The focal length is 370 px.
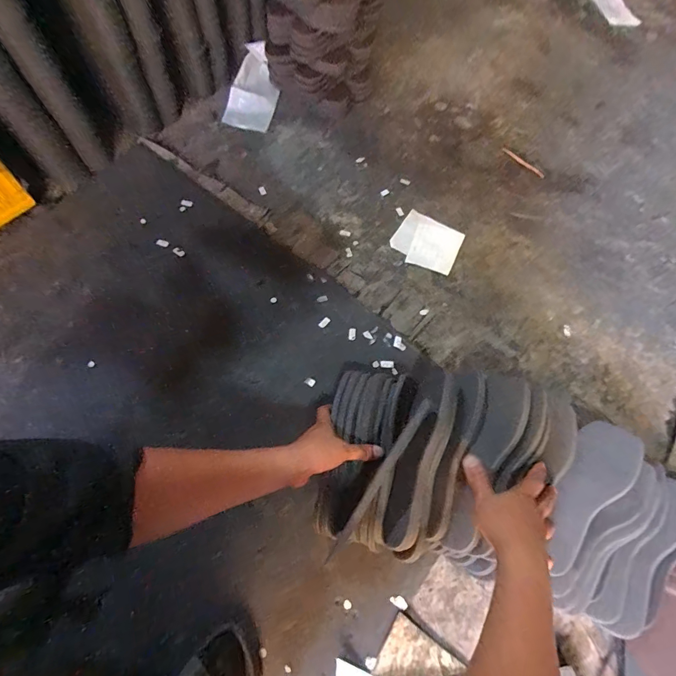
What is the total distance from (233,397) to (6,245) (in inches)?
23.80

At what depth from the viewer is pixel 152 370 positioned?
2.295 ft

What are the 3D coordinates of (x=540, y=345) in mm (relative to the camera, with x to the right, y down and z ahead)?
(394, 14, 739)

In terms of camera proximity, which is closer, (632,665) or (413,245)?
(632,665)

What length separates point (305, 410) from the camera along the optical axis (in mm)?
667

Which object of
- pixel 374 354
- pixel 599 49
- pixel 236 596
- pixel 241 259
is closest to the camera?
pixel 236 596

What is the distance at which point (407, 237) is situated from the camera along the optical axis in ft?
2.74

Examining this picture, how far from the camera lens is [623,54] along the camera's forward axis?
1.17 metres

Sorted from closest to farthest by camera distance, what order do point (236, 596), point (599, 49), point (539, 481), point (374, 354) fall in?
point (539, 481)
point (236, 596)
point (374, 354)
point (599, 49)

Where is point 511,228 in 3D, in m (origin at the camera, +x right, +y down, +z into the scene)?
(0.396, -0.250, 0.857)

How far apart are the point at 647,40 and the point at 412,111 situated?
896 mm

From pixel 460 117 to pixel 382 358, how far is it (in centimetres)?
77.2

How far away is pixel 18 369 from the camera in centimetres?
67.0

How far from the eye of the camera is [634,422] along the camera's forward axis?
68.2cm

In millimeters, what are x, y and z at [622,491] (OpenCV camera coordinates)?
(393, 213, 530)

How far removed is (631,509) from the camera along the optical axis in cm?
53.2

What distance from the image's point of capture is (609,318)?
30.44 inches

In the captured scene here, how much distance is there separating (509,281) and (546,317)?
0.10 m

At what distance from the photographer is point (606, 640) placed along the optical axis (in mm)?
540

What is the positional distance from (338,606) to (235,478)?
0.27 m

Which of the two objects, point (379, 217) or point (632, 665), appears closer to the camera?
point (632, 665)

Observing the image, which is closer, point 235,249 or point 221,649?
point 221,649

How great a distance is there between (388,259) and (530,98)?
739mm
